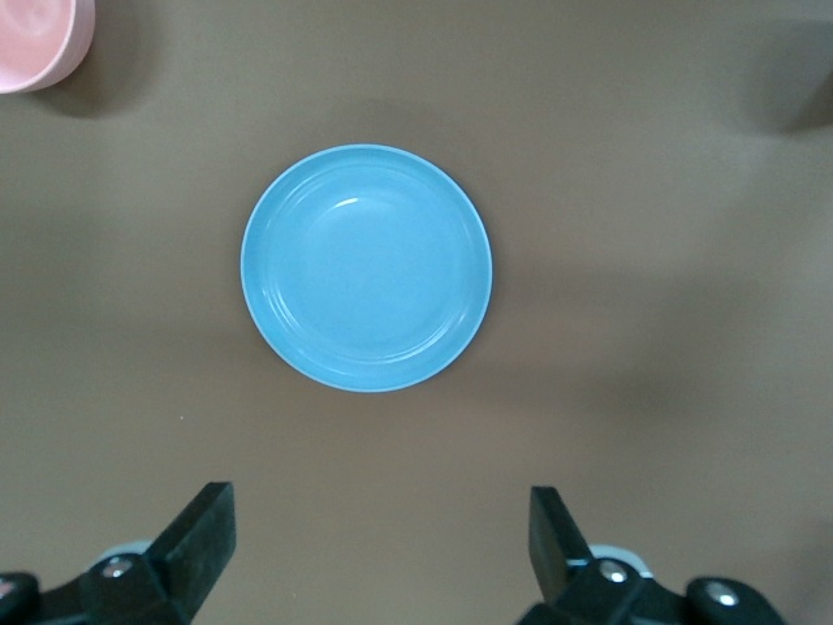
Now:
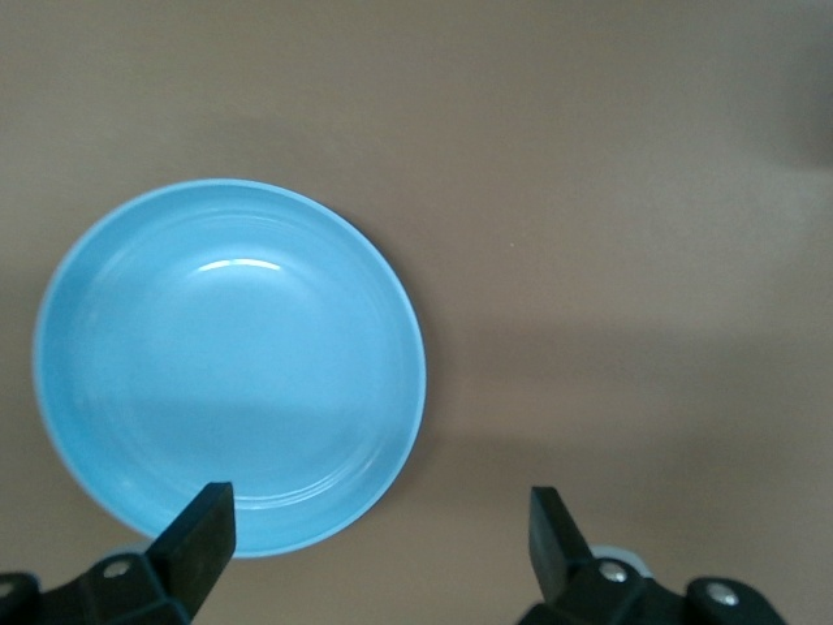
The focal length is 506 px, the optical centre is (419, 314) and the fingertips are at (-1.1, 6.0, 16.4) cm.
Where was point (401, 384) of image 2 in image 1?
[473, 283]
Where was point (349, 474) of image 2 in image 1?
[434, 343]
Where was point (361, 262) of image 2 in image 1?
[451, 201]
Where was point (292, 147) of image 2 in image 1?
[403, 119]
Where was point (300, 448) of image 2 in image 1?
[402, 325]
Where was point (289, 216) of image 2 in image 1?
[402, 168]
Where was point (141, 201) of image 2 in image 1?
[305, 160]
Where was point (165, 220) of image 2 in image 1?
[319, 172]
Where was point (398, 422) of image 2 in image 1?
[470, 310]
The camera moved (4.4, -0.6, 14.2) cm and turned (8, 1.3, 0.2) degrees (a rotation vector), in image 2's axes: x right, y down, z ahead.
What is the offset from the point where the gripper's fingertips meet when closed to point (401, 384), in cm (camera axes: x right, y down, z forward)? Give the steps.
Match in image 1: (473, 283)
Lens distortion: small
Without the rotation = (473, 283) rotated by (-8, -1.3, -0.2) degrees = (461, 354)
Shift in x = 461 - 401 = 60 px
Pixels from centre = 461 - 419 = 42 px
Depth = (focal length * move right - pixels from centre * move ahead) / shift = (506 * 4.4 - 42 * 14.2) / 60 = (2226.4 - 596.4) / 60 = 1630 / 60 = 27.2 cm
Right of the camera = (x - centre x) * depth / focal length = (401 - 419) * 27.2 / 506 = -1.0 cm
Down from the camera = (y - centre y) * depth / focal length = (384 - 314) * 27.2 / 506 = 3.8 cm
From the fingertips = (right, down, depth) - fingertips = (-1.0, 3.8, 27.2) - (-1.1, 6.0, 16.4) = (0.1, -2.2, 10.8) cm
Between the fingers? no
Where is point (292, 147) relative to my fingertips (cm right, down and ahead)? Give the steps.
Match in image 1: (403, 119)
Lens distortion: small
Without the rotation = (403, 119) rotated by (-8, -1.3, -0.2) degrees = (392, 196)
Shift in x = 392 - 292 = 100 px
Pixels from centre = 392 - 419 = -27 px
Depth = (focal length * move right - pixels from centre * move ahead) / shift = (506 * 4.4 - (-27) * 14.2) / 100 = (2226.4 - (-383.4)) / 100 = 2609.8 / 100 = 26.1 cm
Right of the camera = (x - centre x) * depth / focal length = (292 - 419) * 26.1 / 506 = -6.6 cm
Down from the camera = (y - centre y) * depth / focal length = (147 - 314) * 26.1 / 506 = -8.6 cm
From the fingertips = (right, down, depth) - fingertips = (-6.6, -8.6, 26.1) - (-1.1, 6.0, 16.4) = (-5.5, -14.6, 9.7) cm
Between the fingers? no
